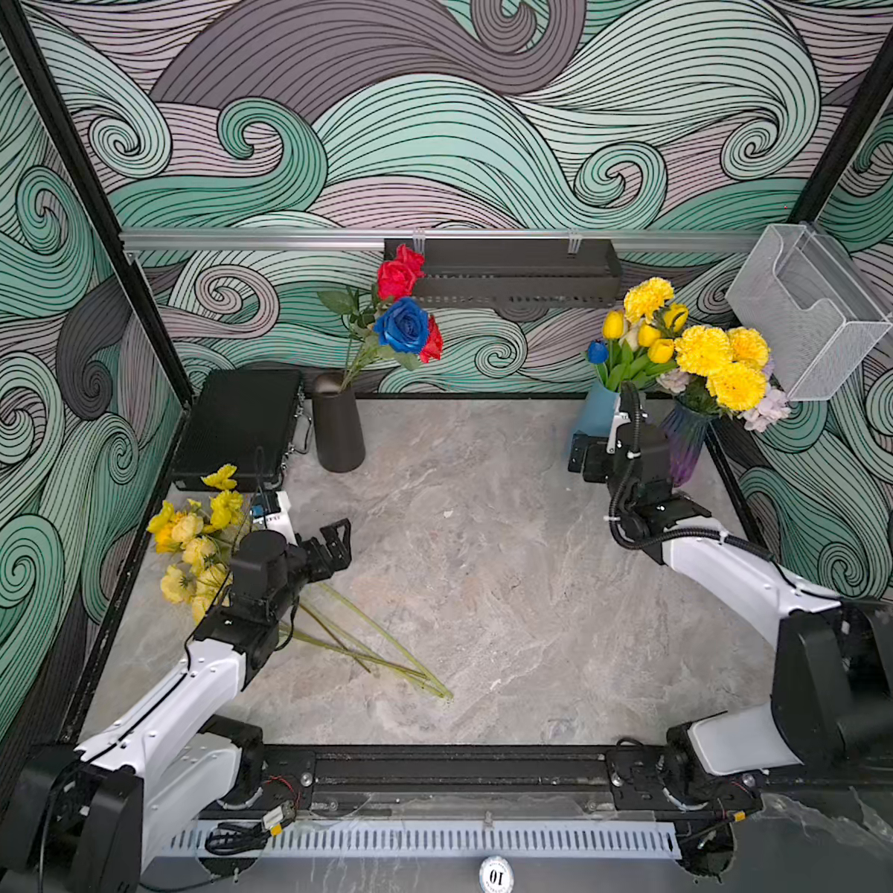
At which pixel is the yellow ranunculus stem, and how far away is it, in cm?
(225, 506), 96.9 cm
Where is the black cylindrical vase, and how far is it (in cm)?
(335, 407), 98.9 cm
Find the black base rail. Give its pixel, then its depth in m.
(301, 781), 0.743 m
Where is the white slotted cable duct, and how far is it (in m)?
(653, 839), 0.711 m
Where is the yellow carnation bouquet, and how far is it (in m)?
(719, 371), 0.775 m
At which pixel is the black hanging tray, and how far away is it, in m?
(522, 278), 0.963 m
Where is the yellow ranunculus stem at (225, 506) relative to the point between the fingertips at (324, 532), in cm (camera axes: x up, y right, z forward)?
2.9, -19.7, 10.4
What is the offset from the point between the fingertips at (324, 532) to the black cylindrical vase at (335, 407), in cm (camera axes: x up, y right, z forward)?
20.8, -0.1, 12.4
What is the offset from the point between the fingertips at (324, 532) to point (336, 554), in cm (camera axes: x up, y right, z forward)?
-1.6, 3.3, -9.2
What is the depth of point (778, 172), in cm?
89.6
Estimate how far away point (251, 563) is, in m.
0.632
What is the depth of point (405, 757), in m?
0.778
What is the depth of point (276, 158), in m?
0.886
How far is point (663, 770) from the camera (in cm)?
73.8
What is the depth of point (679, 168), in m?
0.897
